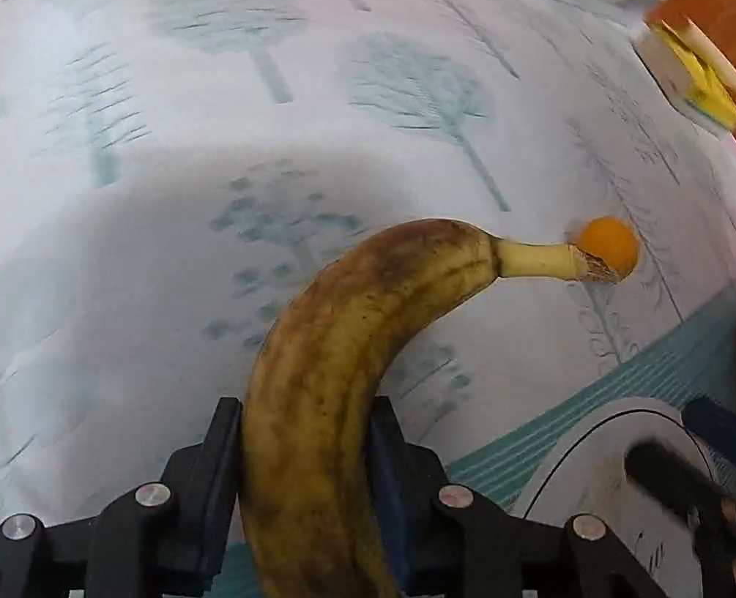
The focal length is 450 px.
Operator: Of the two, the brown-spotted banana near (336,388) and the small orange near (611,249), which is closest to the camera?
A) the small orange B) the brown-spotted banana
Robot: B) the brown-spotted banana
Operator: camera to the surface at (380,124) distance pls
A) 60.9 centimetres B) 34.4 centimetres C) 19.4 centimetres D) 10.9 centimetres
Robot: C) 19.4 centimetres
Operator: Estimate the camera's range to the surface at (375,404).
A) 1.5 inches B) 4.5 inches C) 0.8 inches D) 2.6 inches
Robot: B) 4.5 inches
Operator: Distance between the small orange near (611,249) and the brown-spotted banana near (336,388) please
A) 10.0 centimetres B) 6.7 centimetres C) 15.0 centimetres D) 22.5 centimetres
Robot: C) 15.0 centimetres
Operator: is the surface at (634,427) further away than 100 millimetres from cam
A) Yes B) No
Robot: A) Yes
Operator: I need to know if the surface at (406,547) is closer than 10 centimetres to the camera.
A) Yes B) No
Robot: A) Yes
